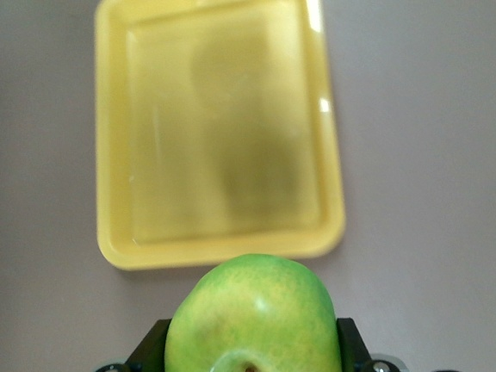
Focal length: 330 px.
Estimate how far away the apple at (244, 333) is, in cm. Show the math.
True size ≈ 7.0 cm
Endpoints: (167, 333), (337, 333)
Size in the image = 337 - 167 = 170 px
Depth = focal length × true size / size in the image = 330 × 7.0 / 170 = 13.6 cm
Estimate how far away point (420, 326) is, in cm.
32.7
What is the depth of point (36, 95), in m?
0.435
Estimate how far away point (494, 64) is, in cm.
34.9
